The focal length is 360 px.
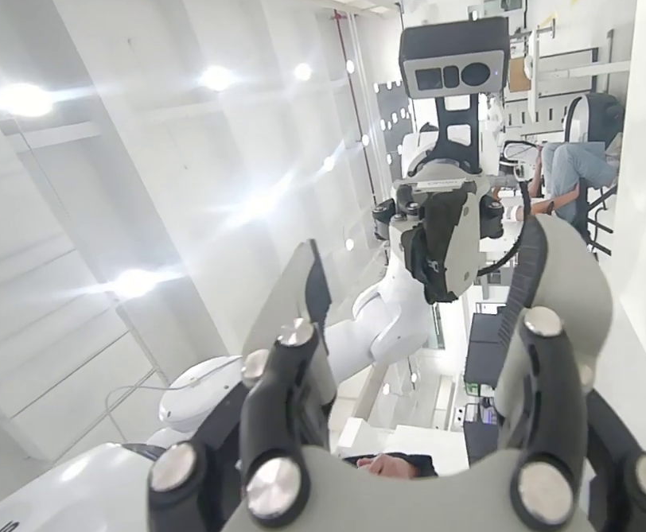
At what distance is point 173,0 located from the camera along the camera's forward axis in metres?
4.44

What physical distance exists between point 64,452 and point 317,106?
5.20 metres

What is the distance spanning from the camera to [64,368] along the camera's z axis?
4.32 m

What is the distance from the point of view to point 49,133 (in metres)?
4.03

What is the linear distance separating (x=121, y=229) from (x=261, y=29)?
10.535ft

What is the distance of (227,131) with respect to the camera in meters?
4.88

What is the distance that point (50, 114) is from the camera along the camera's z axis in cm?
410.6

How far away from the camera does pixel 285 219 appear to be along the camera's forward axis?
560.8cm

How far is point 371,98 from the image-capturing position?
6.29 meters

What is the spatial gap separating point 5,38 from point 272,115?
2.54m

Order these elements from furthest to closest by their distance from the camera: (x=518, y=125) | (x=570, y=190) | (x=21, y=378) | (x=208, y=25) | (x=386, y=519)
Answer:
(x=208, y=25) → (x=21, y=378) → (x=518, y=125) → (x=570, y=190) → (x=386, y=519)

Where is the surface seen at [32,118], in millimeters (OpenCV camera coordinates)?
(-2613, -1418, 4034)

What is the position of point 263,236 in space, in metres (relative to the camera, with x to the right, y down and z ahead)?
(-0.765, -0.445, 5.398)

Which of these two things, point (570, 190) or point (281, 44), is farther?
point (281, 44)

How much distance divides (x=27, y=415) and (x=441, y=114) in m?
4.96

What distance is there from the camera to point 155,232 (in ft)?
15.13

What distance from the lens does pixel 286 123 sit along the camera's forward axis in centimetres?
548.0

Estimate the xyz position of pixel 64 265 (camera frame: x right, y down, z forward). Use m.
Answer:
(-2.407, -0.047, 4.240)

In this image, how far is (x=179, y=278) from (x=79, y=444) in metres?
1.81

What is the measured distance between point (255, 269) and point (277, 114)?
89.32 inches

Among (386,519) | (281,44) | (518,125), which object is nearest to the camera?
(386,519)

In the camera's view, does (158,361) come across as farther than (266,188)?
No

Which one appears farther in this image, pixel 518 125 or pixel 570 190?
pixel 518 125
